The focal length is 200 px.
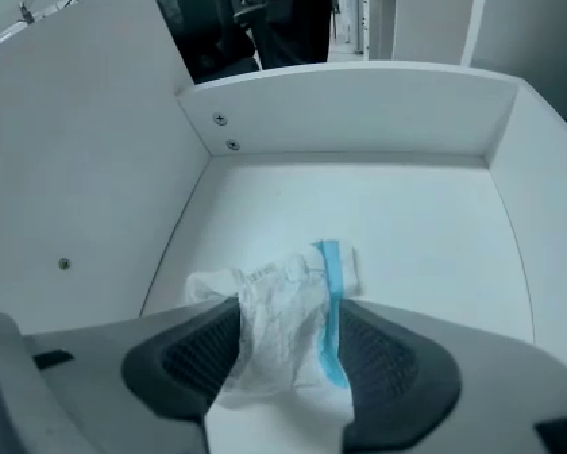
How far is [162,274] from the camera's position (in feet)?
0.591

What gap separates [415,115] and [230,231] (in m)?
0.183

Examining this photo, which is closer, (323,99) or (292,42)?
(323,99)

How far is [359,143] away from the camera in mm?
163

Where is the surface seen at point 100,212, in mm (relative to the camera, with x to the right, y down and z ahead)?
(-137, -6, 123)

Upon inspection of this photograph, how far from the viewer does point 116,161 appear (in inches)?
4.99

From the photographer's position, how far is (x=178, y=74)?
0.158 m

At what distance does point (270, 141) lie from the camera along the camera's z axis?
185mm

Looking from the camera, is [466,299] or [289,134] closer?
[466,299]

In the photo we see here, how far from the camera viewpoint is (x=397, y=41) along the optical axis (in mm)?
427

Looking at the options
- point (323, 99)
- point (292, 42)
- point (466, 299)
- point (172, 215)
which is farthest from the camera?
point (292, 42)

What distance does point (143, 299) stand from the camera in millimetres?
170

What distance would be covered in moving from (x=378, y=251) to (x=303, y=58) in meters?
0.819

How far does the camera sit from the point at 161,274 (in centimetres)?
18.0

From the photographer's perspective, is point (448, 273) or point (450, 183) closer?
point (448, 273)

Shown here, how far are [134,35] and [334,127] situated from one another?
19.0 centimetres

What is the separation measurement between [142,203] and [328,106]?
179 millimetres

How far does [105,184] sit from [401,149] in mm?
244

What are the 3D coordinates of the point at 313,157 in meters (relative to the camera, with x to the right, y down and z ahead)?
(0.029, -0.065, 0.182)

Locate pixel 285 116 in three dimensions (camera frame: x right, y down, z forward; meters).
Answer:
(0.002, -0.094, 0.158)

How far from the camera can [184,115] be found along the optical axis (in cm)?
17.8

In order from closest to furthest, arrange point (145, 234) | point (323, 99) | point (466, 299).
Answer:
point (466, 299) → point (323, 99) → point (145, 234)

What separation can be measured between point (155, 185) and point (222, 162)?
0.073 meters
